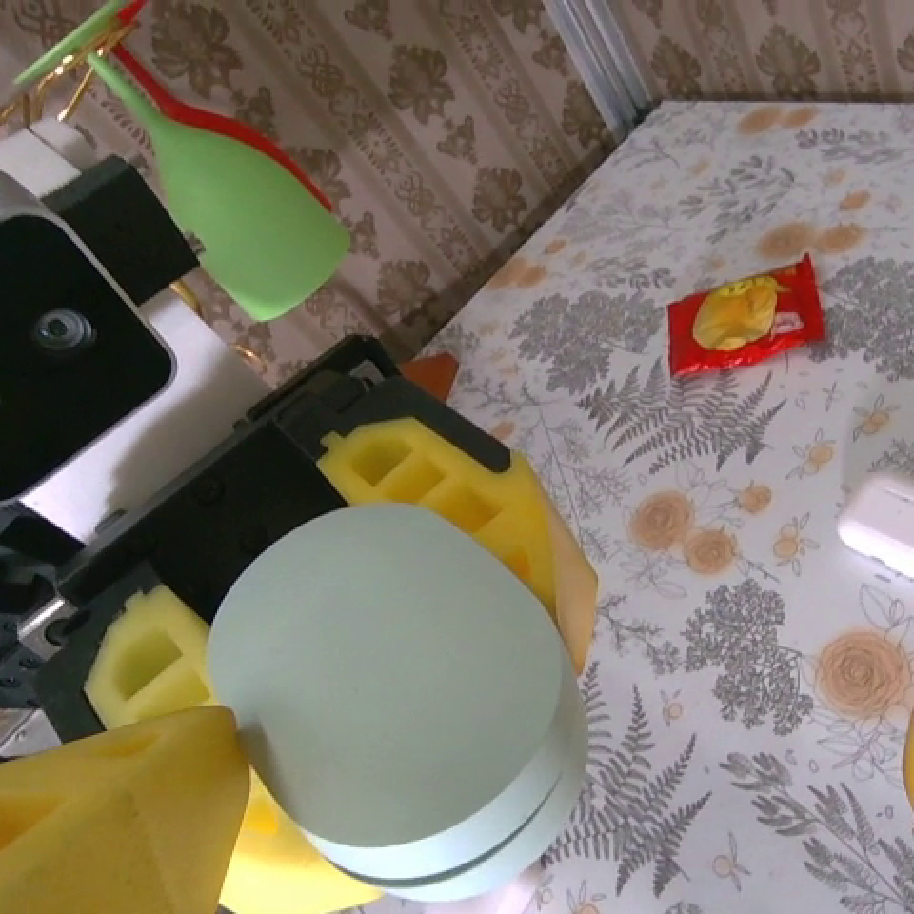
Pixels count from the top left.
The image puts the red snack packet at a depth of 49 centimetres.
